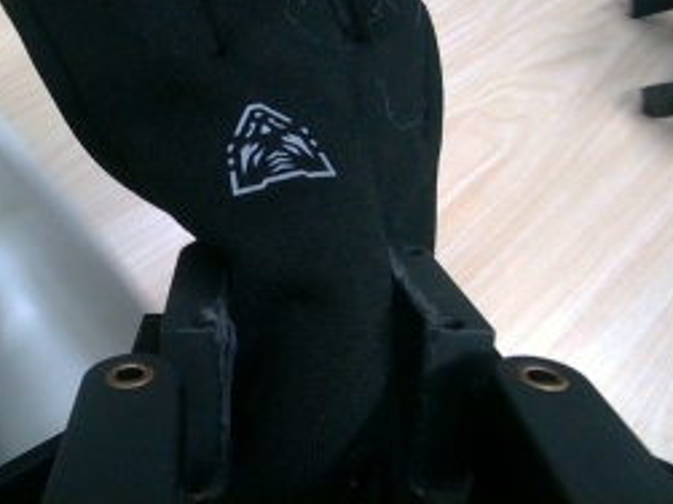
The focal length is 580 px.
How much farther than the white logo near (280, 151) is the spot at pixel (384, 119) from the camera?
27 millimetres
How much farther than the spot at pixel (272, 247) is the spot at pixel (470, 237) from the camera?
240 millimetres
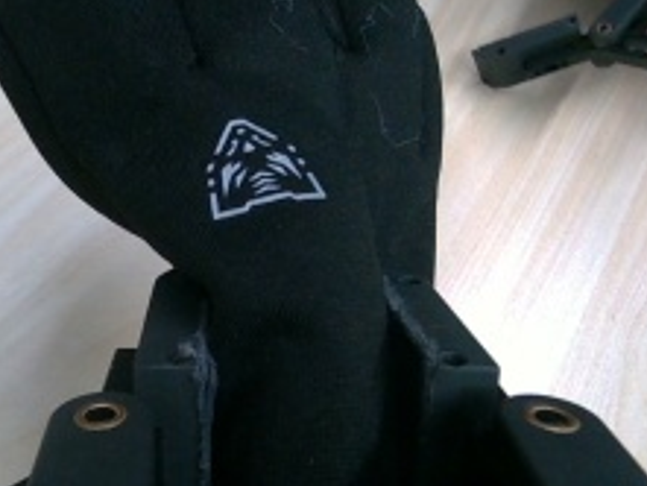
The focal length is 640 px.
How much farther than the spot at pixel (182, 264) is the spot at pixel (370, 98) from the camera?
22 millimetres
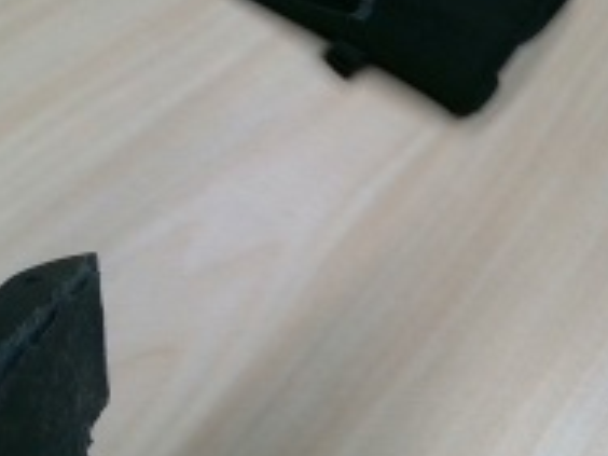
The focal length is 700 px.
How much farther than the spot at pixel (69, 363) is the spot at pixel (108, 257) from the camera?
108 millimetres
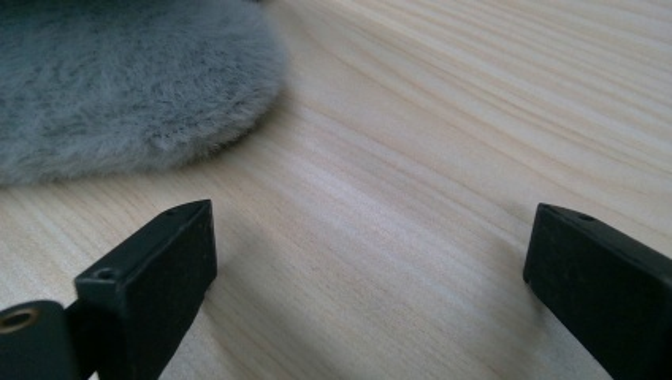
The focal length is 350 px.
How much farther than the spot at pixel (281, 357) is the grey mitten near (119, 87) from the camera?
29 millimetres
